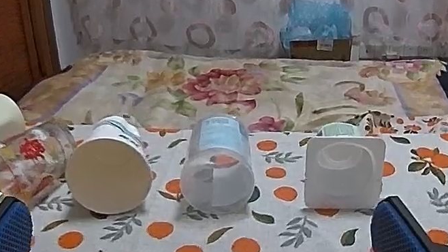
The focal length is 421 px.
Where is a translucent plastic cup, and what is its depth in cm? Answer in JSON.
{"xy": [218, 164], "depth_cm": 32.1}
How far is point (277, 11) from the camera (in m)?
2.178
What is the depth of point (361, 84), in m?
1.277
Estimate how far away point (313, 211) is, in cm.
32.3
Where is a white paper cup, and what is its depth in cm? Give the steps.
Pixel: (111, 164)
Edges: (81, 140), (144, 202)
Span in the image = √((144 − 81)² + (202 − 140)²) = 88 px
Actual span ≈ 7.3 cm
Depth = focal length × actual span ÷ span in the image = 421 × 7.3 ÷ 88 = 34.9 cm
